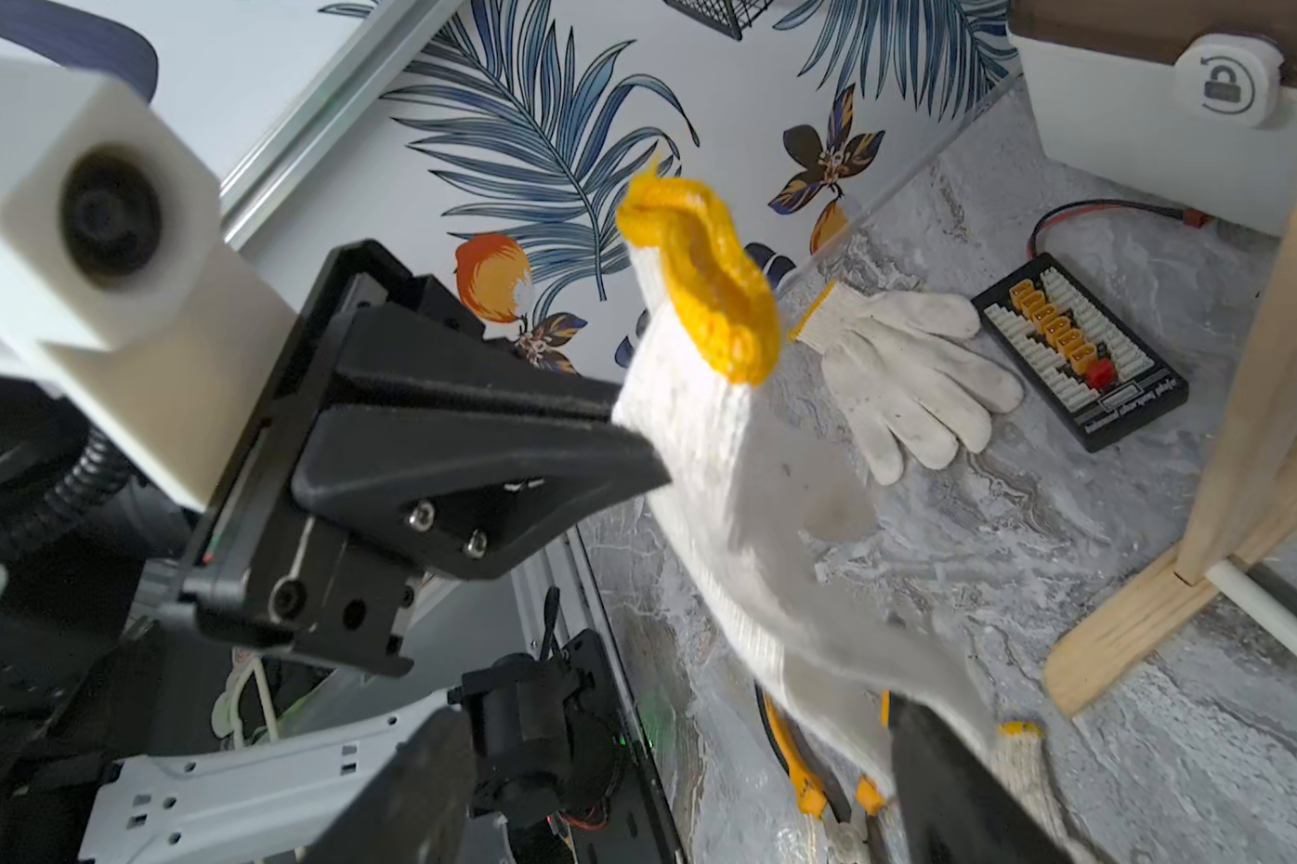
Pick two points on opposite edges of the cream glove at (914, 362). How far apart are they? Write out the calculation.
Physical size ~ 12.9 cm
Opposite edges: (837, 407), (979, 325)
Apparent size = sqrt((979 - 837)**2 + (407 - 325)**2) = 164 px
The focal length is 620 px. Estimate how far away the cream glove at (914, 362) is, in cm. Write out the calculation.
Depth = focal length * physical size / apparent size = 620 * 12.9 / 164 = 48.8 cm
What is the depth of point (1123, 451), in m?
0.413
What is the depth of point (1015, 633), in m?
0.399
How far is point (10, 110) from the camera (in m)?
0.089
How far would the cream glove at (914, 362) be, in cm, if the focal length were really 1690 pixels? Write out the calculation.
Depth = focal length * physical size / apparent size = 1690 * 12.9 / 164 = 132.9 cm
